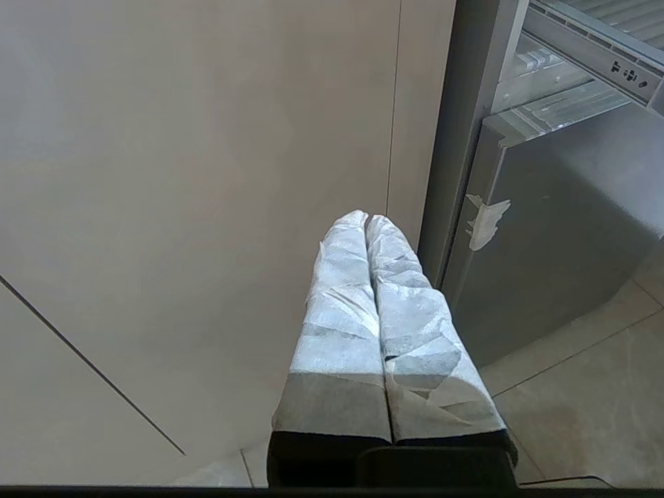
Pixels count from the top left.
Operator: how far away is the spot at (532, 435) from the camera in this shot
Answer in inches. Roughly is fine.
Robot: 42 in
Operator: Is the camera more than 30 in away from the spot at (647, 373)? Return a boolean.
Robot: True
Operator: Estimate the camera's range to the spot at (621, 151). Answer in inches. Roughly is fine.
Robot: 26 in
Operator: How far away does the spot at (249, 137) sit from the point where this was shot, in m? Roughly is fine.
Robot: 0.45 m
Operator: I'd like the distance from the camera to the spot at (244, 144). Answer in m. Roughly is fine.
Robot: 0.46 m
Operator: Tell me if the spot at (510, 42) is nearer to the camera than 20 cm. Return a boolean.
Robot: False
